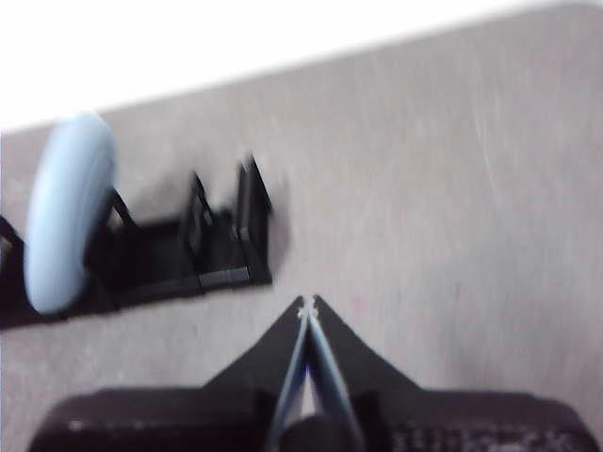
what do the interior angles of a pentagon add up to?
the interior angles of a pentagon add up to 540 degrees.

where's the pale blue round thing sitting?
in the black rack

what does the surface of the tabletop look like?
it's a greyish, slightly mottled surface.

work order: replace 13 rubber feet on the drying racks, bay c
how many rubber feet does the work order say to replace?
13 rubber feet

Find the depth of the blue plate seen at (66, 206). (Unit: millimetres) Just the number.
338

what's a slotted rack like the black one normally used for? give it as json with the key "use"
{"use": "holding dishes upright"}

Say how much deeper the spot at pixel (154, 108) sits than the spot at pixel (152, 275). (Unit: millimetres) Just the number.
295

